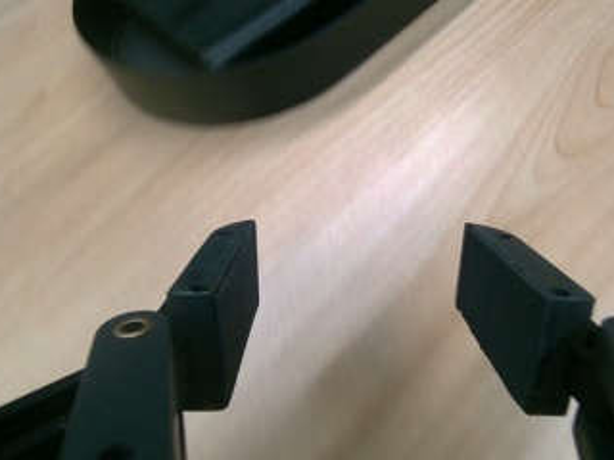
camera-to-point at (411, 140) distance: 16.9 cm
the point at (62, 87) vs the point at (334, 102) closest: the point at (334, 102)
depth to the point at (499, 140): 16.2 cm
range the point at (503, 424) to the point at (62, 87): 25.3 cm
nearer item, the point at (522, 344) vs the point at (503, 424): the point at (522, 344)
sensor-to-point at (309, 443) distance: 12.5 cm
spatial distance the point at (309, 443) to the point at (411, 140): 11.8 cm
